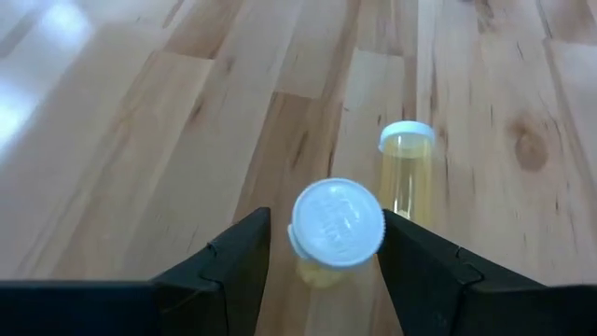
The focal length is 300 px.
Question: What's the camera's distance to the white cap at (337, 224)? Reply in plain English.
Answer: 3.2 inches.

